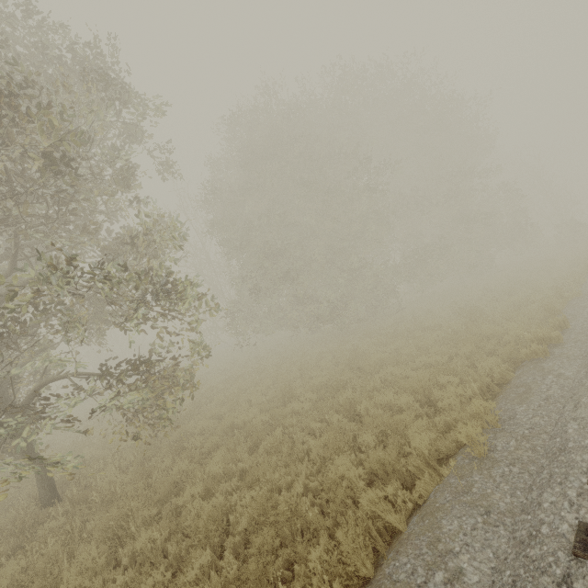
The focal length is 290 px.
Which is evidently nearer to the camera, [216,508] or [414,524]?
[414,524]

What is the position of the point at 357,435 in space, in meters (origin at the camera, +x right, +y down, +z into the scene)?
(1.56, 3.44, 7.18)

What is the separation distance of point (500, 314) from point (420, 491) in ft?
34.0

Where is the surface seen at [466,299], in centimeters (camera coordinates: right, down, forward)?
(1006, 35, 1717)

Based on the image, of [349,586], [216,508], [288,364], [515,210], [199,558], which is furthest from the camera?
[515,210]

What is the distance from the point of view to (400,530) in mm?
4254

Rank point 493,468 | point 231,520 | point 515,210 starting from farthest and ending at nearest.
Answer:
1. point 515,210
2. point 231,520
3. point 493,468

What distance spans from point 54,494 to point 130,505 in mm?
3574

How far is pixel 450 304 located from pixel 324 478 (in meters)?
14.1

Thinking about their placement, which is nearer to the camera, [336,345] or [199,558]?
[199,558]

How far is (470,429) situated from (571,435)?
1.27 m

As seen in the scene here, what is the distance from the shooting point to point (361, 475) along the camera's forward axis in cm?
527

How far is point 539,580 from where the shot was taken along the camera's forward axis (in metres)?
2.68

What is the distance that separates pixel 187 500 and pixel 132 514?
1202mm

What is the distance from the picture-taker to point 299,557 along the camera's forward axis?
14.0ft

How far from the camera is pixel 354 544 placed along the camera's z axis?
12.4ft

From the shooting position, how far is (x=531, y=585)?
8.73ft

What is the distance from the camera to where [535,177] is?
30562 mm

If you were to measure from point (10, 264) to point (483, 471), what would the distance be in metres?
10.9

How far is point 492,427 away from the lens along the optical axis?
16.9 feet

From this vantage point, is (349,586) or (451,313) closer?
(349,586)

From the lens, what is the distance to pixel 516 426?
4.96 metres
